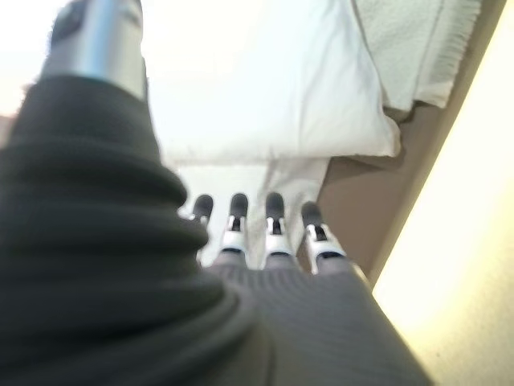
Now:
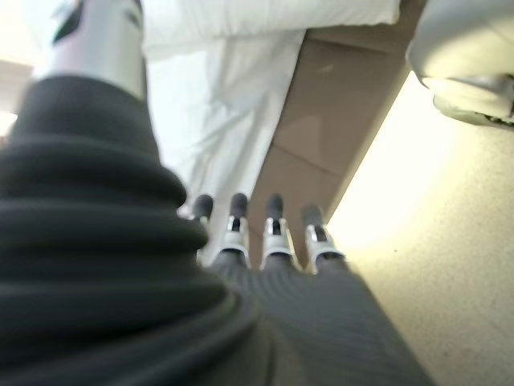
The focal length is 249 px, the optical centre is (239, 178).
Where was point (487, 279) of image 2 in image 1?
out of view
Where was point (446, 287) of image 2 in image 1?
out of view
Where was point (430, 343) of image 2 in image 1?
out of view
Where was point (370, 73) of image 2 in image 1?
[391, 185]
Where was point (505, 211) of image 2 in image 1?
out of view
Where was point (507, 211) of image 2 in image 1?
out of view
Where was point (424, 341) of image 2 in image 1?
out of view
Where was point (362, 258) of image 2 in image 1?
hidden
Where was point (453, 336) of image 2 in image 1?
out of view
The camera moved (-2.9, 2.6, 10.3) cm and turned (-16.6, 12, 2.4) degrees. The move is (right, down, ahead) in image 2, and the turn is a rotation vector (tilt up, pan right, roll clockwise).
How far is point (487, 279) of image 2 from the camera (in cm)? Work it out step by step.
Match in image 1: out of view, so can't triangulate
Depth by eye: about 42.1 cm
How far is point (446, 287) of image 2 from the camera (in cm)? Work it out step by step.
Match in image 1: out of view, so can't triangulate
Depth by eye: about 45.4 cm
